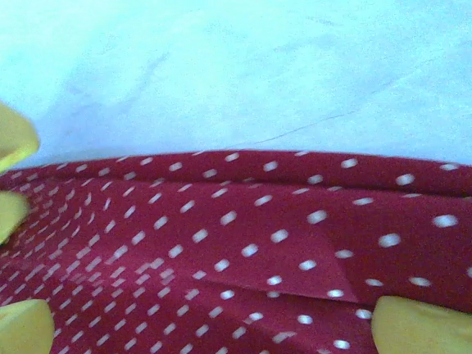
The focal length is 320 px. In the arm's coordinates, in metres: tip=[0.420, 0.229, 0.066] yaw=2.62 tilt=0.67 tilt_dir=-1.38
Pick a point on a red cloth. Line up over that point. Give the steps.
Red cloth: pixel (205, 270)
Where the gripper would land: (248, 290)
Offset right in the image: about -0.018 m
Offset up in the image: about 0.006 m
Image right, in the arm's axes = (cos(yaw), sin(yaw)) = (cos(2.62), sin(2.62)) = (-0.867, 0.498)
Image up, in the arm's axes = (-sin(yaw), cos(yaw)) = (-0.498, -0.867)
Move = offset right * image right + offset up * image up = -0.018 * (-0.867, 0.498) + 0.006 * (-0.498, -0.867) = (0.013, -0.014) m
Target = tip + move = (0.420, 0.229) + (0.013, -0.014) = (0.433, 0.215) m
Distance to move = sqrt(0.013^2 + (-0.014)^2) = 0.019 m
Lined up before the move (within 0.02 m)? 0.019 < 0.02, so yes
